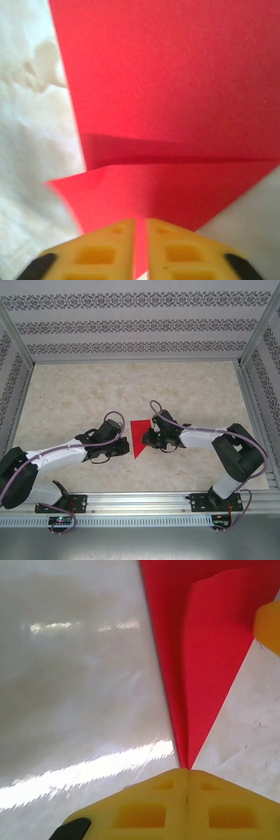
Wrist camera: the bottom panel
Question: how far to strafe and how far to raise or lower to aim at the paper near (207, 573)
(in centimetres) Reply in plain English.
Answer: In the wrist camera view, aligning the jaws with the paper near (207, 573) takes a move of 0.9cm right and 4.8cm up.

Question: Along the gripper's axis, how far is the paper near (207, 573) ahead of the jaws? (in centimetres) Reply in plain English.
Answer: In the gripper's forward direction, the gap from the tips to the paper near (207, 573) measures 8.8cm.

